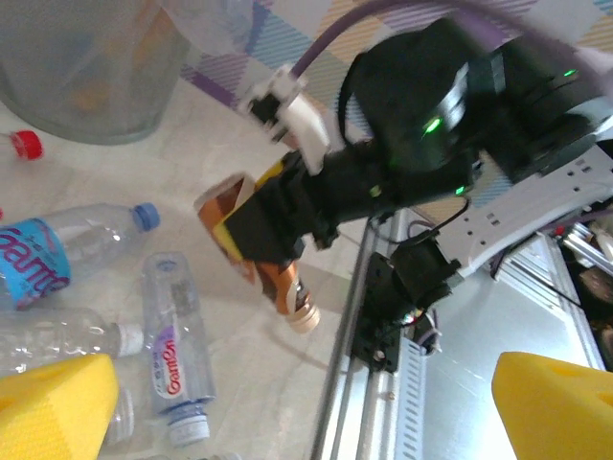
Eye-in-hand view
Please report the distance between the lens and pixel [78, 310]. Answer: 31.6 cm
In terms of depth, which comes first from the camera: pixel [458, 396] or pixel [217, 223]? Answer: pixel [217, 223]
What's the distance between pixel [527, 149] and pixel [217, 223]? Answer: 21.4 cm
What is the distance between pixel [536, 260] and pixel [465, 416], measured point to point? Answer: 58.3 cm
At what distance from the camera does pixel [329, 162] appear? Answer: 27.5 cm
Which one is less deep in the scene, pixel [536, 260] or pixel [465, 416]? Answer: pixel [465, 416]
